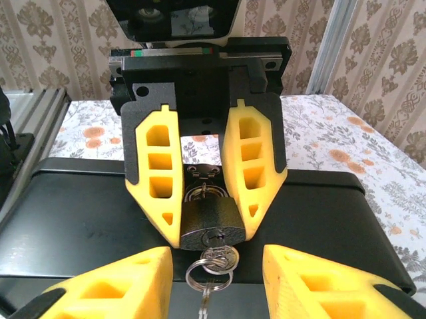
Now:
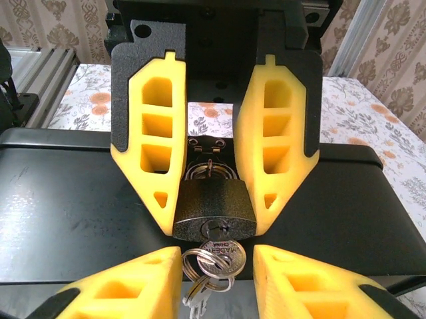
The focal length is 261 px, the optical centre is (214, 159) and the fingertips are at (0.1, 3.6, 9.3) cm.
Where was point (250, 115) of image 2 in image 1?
[231, 146]
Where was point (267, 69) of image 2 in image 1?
[239, 110]
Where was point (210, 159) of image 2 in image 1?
[204, 182]
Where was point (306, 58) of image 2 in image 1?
[268, 98]
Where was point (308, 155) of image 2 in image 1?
[279, 172]
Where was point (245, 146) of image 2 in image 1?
[230, 170]
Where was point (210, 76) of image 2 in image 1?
[196, 115]
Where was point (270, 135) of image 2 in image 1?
[248, 159]
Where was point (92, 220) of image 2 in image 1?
[105, 231]
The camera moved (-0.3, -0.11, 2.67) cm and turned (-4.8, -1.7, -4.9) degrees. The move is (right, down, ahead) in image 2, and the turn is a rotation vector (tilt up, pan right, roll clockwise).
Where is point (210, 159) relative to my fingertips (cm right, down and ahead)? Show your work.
Match in image 1: (204, 182)
Lens distortion: small
Without the rotation = (204, 182) rotated by (4.8, 1.7, 4.9) degrees = (211, 159)
Shift in x = 211 − 210 = 1 px, too small to triangulate
Depth by eye ≈ 13.8 cm
Right of the camera = (x − centre x) × depth / focal length = (210 − 214) × 13.8 / 261 = -0.2 cm
Down from the camera = (y − centre y) × depth / focal length = (159 − 159) × 13.8 / 261 = 0.0 cm
From the fingertips = (right, down, depth) − fingertips = (-0.2, 0.0, 13.8) − (0.1, 3.6, 9.3) = (-0.3, -3.6, 4.5) cm
Between the fingers? no
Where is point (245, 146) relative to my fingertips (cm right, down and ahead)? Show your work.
Match in image 1: (230, 170)
Lens distortion: small
Without the rotation = (230, 170) rotated by (4.8, 1.7, 4.9) degrees = (238, 150)
Shift in x = 238 − 245 = -7 px, too small to triangulate
Depth by eye ≈ 10.7 cm
Right of the camera = (x − centre x) × depth / focal length = (245 − 214) × 10.7 / 261 = 1.3 cm
Down from the camera = (y − centre y) × depth / focal length = (146 − 159) × 10.7 / 261 = -0.5 cm
From the fingertips = (right, down, depth) − fingertips = (1.3, -0.5, 10.7) − (0.1, 3.6, 9.3) = (1.2, -4.1, 1.4) cm
Between the fingers? no
